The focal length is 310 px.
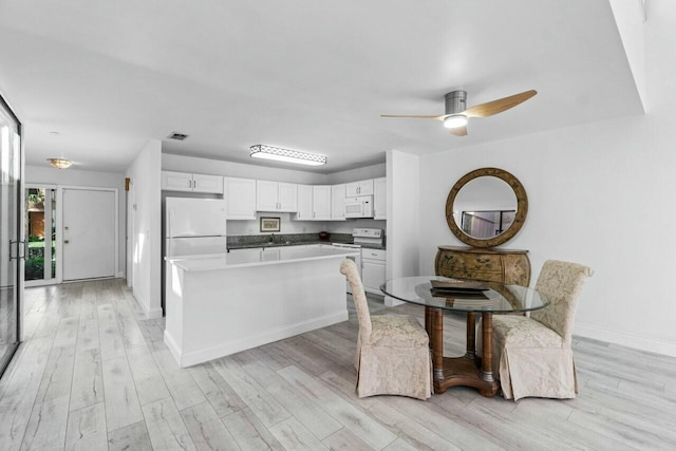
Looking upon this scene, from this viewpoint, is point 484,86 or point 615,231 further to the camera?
point 615,231

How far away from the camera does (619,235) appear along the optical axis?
3.32 m

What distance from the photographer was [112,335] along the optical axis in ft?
11.6

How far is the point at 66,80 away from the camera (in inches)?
95.3

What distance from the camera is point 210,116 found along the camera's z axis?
3279 millimetres

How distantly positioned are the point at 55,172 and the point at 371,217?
641cm

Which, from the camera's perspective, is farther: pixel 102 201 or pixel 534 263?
pixel 102 201

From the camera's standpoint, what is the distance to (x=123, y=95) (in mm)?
2703

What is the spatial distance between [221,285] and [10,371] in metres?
1.84

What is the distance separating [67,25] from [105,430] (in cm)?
237

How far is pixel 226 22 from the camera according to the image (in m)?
1.69

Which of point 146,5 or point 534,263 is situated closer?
point 146,5

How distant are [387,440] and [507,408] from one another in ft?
3.11

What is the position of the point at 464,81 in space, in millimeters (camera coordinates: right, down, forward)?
(960, -1092, 2389)

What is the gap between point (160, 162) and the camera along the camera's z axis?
13.9 ft

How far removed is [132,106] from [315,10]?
2.27 metres

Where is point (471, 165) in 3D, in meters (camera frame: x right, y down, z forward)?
(1.91, -0.86, 4.48)

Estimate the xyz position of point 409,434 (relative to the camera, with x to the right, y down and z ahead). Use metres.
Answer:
(0.43, 1.27, 1.90)

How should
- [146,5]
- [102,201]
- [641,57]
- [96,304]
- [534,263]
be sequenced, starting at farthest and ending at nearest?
[102,201], [96,304], [534,263], [641,57], [146,5]

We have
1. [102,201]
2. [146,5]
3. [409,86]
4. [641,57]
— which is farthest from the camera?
[102,201]

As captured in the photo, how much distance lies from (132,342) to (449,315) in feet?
12.5

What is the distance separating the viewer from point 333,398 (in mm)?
2287

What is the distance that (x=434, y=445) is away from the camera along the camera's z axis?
5.94 feet
